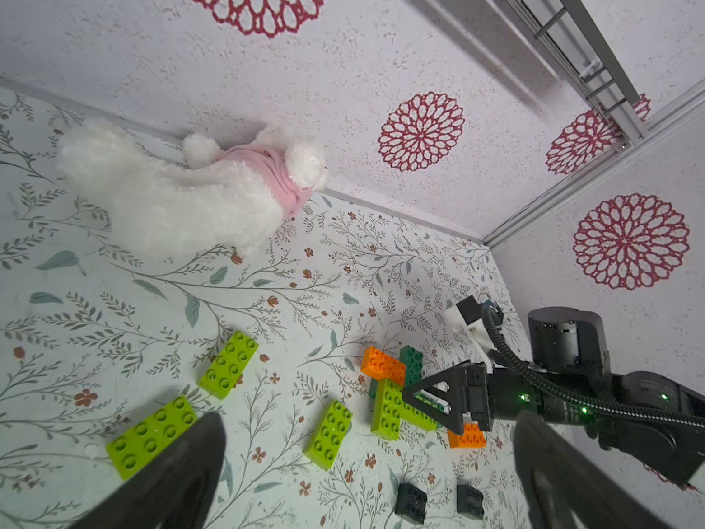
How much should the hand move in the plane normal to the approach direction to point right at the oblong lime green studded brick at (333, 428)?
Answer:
Go 4.9 cm to the left and 25.4 cm down.
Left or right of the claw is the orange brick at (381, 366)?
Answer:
Confirmed: right.
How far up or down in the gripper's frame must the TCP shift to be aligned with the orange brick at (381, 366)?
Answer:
The gripper's vertical error to the orange brick at (381, 366), expressed in its own frame, is 24.2 cm down.
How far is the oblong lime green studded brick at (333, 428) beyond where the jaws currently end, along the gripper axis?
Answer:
Approximately 17.7 cm.
